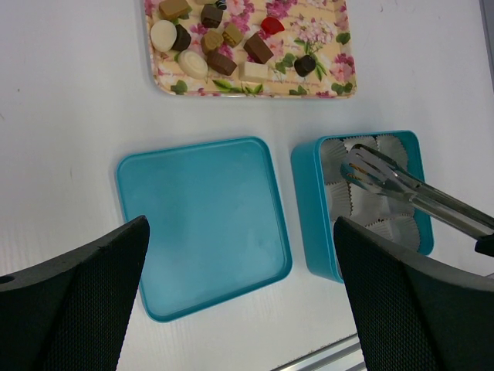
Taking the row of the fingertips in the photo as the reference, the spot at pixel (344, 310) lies below it.
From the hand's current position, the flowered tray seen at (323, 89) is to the right.
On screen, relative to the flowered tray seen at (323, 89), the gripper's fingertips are lower.
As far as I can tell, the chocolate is 0.360 metres from the camera.
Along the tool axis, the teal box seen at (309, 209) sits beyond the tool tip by 0.144 metres.
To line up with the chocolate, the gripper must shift left.
